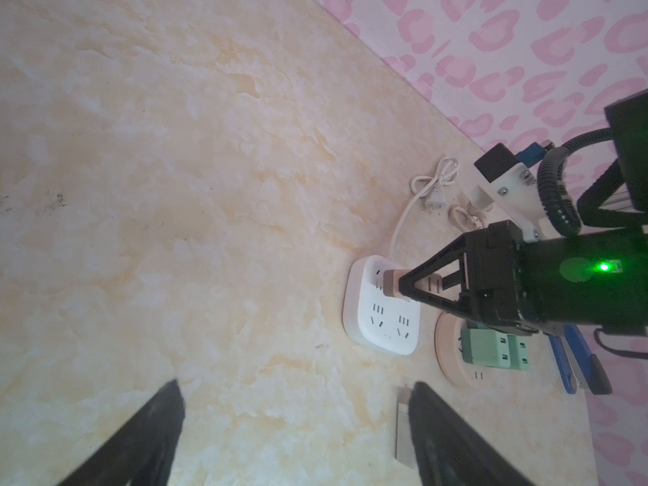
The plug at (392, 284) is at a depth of 29.7 centimeters.
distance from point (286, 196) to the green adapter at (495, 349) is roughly 30.8 centimeters
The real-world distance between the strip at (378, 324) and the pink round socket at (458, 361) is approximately 14.6 centimeters.
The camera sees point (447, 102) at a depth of 59.8 centimeters.
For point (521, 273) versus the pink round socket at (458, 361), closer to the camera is point (521, 273).
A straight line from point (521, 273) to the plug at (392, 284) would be 11.3 centimeters long.
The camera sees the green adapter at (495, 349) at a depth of 35.8 centimeters.
